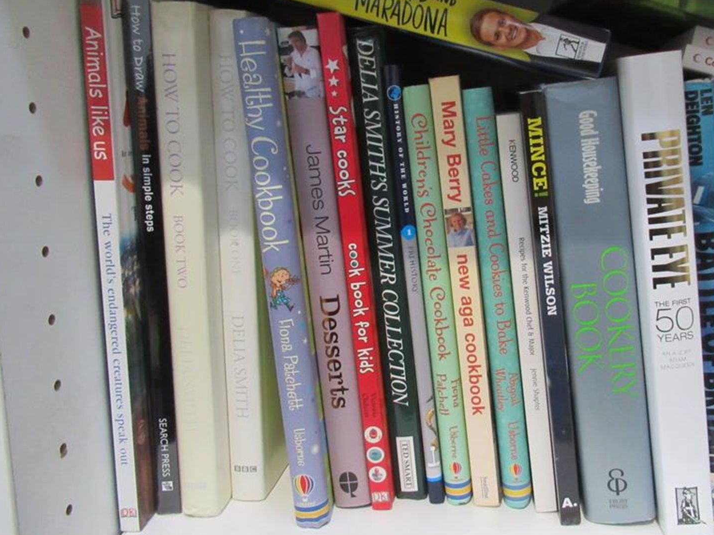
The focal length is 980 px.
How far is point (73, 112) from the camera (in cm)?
47.1
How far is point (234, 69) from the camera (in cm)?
50.0
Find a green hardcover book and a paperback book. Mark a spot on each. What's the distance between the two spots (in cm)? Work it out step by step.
Green hardcover book: pixel (496, 296), depth ~ 49.9 cm
Paperback book: pixel (283, 269), depth ~ 49.5 cm
Difference in the image plane ~ 10.9 cm
Depth difference = 49.9 - 49.5 = 0.4 cm
Distance = sqrt(difference in the image plane**2 + depth difference**2) = sqrt(10.9**2 + 0.4**2) = 10.9 cm
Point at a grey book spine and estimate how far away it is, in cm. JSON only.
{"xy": [601, 301], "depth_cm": 48.5}
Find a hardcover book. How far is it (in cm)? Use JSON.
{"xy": [116, 227], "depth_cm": 48.6}
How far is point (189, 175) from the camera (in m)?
0.493
